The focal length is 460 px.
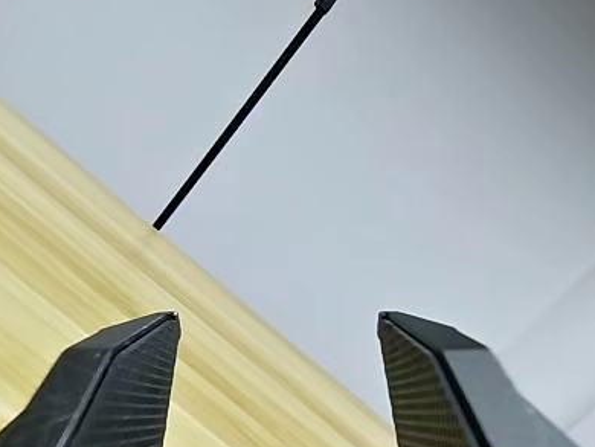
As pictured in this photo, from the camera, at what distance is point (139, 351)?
3.07 inches

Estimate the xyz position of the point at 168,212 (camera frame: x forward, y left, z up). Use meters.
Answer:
(0.866, 0.239, 0.019)

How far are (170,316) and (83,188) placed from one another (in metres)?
0.684

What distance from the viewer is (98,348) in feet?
0.238

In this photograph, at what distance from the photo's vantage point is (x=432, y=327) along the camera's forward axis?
3.27 inches

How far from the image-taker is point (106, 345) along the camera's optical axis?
0.074 m

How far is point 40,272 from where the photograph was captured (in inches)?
17.06

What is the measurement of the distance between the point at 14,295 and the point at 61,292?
0.055m

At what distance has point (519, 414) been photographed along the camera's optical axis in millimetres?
61

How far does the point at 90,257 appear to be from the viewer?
0.534 metres

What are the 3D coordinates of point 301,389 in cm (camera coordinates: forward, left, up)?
(63.6, -0.6, -23.7)

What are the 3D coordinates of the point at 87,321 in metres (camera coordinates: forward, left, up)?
(0.417, 0.194, -0.090)

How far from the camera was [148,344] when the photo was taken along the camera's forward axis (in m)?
0.082

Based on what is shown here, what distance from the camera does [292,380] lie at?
0.637 meters
